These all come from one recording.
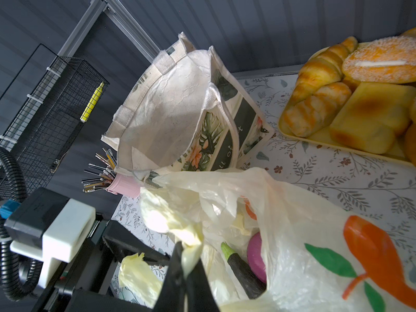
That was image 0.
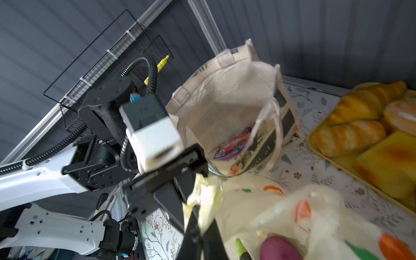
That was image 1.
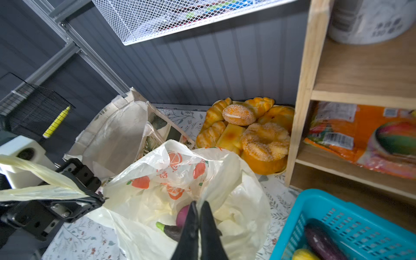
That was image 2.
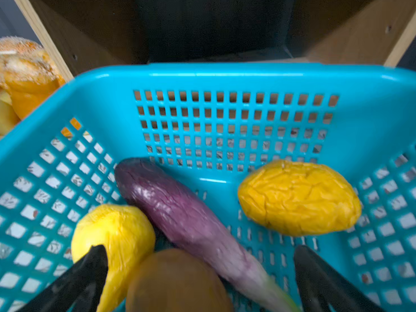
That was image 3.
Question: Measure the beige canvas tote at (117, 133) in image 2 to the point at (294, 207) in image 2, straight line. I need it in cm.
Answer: About 53.4 cm, straight-line.

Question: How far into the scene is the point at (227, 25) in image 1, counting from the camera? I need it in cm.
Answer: It's about 60.7 cm away.

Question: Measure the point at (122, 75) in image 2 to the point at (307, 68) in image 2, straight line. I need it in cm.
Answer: roughly 82.2 cm

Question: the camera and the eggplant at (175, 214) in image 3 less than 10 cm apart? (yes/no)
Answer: No

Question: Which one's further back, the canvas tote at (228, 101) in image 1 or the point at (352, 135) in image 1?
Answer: Looks like the canvas tote at (228, 101) in image 1.

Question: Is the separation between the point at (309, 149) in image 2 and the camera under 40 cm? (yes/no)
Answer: Yes

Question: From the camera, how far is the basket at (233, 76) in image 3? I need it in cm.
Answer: It's about 14.3 cm away.

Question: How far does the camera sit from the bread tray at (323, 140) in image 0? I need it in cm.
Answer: Its depth is about 36.5 cm.

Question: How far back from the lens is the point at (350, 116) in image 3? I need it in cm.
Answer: Roughly 14.3 cm from the viewpoint.

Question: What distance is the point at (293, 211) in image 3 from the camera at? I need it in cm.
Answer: The point at (293, 211) in image 3 sits about 13.6 cm away.

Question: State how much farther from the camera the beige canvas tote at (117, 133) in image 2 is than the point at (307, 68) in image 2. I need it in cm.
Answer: by 39.1 cm

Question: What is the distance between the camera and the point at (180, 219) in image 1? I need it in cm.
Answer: About 14.0 cm.

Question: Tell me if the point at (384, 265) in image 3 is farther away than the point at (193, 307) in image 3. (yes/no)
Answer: Yes

